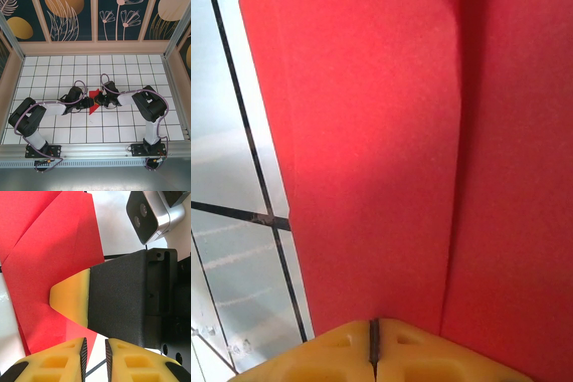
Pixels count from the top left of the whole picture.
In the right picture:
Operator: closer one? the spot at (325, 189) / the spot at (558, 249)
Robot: spot at (558, 249)
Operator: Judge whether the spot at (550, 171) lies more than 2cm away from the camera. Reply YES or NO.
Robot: YES
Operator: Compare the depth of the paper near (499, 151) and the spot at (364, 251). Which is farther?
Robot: spot at (364, 251)
